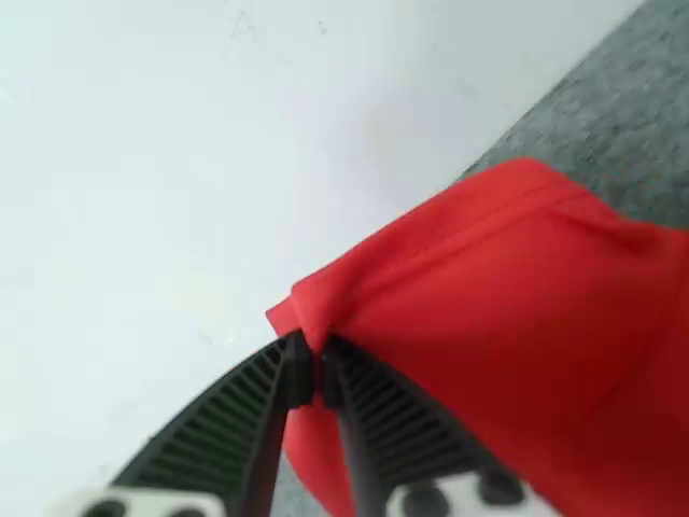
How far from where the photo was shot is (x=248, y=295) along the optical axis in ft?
1.067

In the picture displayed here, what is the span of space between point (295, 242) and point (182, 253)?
6.9 centimetres

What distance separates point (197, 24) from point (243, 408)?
0.608 feet

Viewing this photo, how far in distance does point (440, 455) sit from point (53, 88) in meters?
0.222

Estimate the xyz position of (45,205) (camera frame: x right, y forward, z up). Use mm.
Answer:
(-148, 244, 27)

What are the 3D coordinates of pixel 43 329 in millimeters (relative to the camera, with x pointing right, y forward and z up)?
(-179, 293, -42)

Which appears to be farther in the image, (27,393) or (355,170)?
(27,393)

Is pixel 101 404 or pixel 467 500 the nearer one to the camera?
pixel 467 500

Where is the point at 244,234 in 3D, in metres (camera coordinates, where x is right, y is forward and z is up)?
(-0.059, 0.295, 0.016)

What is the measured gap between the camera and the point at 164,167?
25.3 centimetres

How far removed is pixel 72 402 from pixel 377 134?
0.892 ft

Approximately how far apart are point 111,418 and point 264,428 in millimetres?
310

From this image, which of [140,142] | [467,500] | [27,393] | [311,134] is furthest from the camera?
[27,393]

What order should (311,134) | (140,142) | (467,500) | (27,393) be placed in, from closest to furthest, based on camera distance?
(467,500) < (140,142) < (311,134) < (27,393)

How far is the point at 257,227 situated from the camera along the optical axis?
0.967 ft

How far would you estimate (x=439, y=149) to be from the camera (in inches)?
11.58

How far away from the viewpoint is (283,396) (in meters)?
0.113

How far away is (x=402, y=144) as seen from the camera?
0.287m

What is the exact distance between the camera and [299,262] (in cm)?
32.0

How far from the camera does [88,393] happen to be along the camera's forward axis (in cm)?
33.5

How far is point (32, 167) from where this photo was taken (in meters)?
0.230

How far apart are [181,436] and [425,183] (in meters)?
0.247

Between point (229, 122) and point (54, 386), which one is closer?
point (229, 122)
